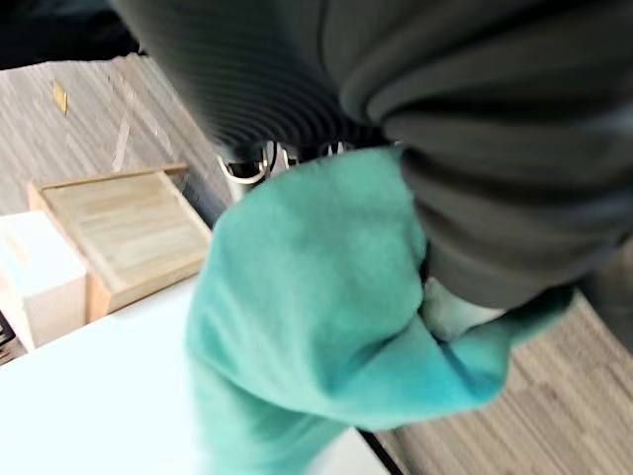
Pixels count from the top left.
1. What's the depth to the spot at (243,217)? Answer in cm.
9
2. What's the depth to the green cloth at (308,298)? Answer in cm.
8
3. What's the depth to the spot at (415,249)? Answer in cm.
8
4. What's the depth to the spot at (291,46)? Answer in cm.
6
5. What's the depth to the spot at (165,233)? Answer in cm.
84
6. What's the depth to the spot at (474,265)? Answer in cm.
7
